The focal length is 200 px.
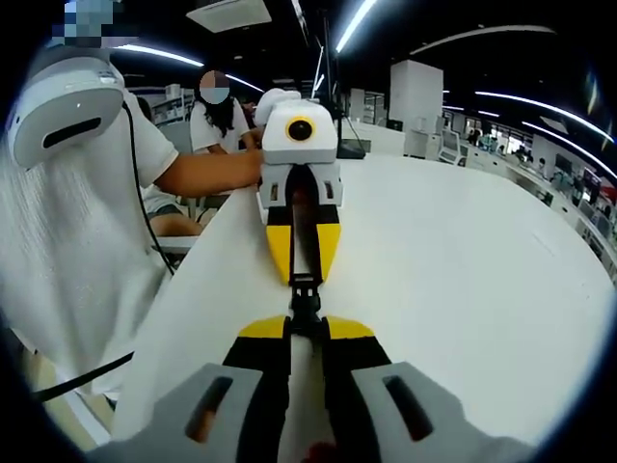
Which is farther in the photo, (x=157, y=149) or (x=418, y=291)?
(x=157, y=149)

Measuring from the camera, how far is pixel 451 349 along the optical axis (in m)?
0.103

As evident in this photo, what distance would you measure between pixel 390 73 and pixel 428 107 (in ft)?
4.921

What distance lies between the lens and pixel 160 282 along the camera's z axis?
25.9 centimetres

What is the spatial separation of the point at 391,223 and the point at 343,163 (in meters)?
0.301

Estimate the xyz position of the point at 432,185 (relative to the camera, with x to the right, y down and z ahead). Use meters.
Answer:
(0.295, -0.113, 0.411)

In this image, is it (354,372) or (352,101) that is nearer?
(354,372)

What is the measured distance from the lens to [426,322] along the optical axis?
12.7 centimetres

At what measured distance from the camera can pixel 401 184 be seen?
0.394 meters

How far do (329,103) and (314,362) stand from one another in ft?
3.319

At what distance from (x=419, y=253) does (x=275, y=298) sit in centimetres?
15.9

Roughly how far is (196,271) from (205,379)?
0.133 metres

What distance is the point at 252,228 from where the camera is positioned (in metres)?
0.232

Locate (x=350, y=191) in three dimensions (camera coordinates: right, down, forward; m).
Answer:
(0.074, -0.072, 0.341)

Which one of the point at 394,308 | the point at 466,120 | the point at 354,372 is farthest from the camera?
the point at 466,120

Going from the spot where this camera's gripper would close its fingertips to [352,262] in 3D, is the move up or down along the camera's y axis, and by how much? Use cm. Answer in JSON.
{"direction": "up", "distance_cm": 2.8}

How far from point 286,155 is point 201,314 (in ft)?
0.542

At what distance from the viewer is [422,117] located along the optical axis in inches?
139.52

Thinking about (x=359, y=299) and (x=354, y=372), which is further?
(x=359, y=299)

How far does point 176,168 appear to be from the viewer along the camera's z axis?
0.309m

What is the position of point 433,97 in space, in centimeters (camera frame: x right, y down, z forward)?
(287.4, -309.7, 325.3)

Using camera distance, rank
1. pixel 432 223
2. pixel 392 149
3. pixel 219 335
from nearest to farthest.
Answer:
pixel 219 335
pixel 432 223
pixel 392 149

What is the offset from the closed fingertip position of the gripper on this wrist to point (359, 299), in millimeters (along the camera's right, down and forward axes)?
(29, -4, 22)

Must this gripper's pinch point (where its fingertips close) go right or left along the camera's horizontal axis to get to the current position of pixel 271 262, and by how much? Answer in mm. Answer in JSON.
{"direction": "left", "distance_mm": 44}

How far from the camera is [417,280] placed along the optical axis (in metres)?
0.167

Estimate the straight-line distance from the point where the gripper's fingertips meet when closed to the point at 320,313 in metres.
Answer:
0.011

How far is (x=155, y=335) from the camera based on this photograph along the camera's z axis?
0.105 m
